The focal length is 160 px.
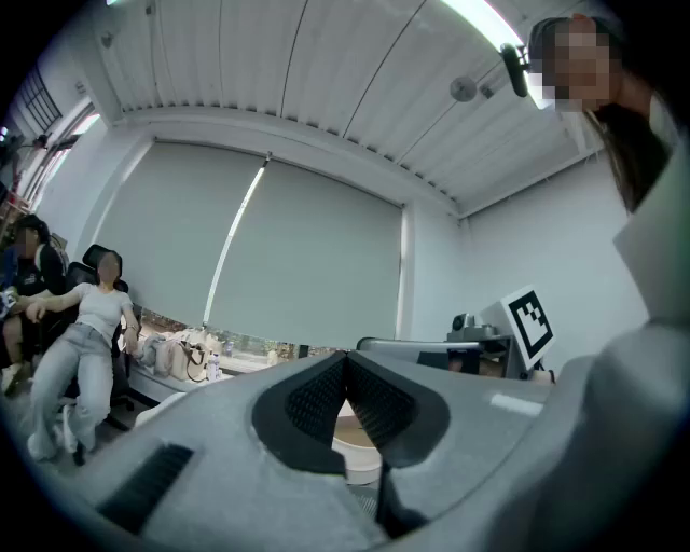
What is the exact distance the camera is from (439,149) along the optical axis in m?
1.480

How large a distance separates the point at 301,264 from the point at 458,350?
1409mm

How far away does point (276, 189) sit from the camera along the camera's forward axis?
1490 mm

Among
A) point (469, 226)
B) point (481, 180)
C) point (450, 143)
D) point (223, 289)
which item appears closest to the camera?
point (223, 289)

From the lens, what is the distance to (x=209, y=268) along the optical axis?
1.128m

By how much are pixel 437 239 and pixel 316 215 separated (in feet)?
5.018

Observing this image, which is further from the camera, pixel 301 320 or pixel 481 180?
pixel 481 180

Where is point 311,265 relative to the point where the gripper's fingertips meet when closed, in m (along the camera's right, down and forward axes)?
(-0.322, -0.102, 1.352)

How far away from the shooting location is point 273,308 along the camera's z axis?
1.264m

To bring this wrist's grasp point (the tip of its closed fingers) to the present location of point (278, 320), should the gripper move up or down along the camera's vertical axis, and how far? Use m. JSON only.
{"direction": "down", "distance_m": 0.358}

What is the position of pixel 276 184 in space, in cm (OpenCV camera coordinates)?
(-71.2, -89.1, 149.8)

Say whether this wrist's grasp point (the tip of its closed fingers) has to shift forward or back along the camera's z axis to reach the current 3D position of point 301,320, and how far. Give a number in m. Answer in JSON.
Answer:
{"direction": "forward", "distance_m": 1.215}

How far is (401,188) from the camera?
1892mm

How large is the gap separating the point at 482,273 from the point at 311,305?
2.182m

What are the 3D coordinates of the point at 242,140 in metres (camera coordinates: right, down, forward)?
(-1.137, -1.436, 1.325)

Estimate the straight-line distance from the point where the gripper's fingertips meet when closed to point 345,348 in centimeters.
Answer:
145.0

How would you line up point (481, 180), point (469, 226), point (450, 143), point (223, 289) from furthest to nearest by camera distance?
1. point (469, 226)
2. point (481, 180)
3. point (450, 143)
4. point (223, 289)

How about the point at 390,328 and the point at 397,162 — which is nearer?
the point at 390,328

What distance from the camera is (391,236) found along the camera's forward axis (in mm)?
1913

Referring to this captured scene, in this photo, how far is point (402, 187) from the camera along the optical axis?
1879 millimetres

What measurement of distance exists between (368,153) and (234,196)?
5.006ft

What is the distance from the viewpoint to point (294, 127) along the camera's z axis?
1.369 metres

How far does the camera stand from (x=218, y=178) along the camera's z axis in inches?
50.20

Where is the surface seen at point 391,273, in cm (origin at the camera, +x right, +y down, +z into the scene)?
(52.2, 2.6, 179.4)

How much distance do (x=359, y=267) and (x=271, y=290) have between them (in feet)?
2.840

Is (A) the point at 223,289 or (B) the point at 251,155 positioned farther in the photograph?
(B) the point at 251,155

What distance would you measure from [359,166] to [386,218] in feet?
2.290
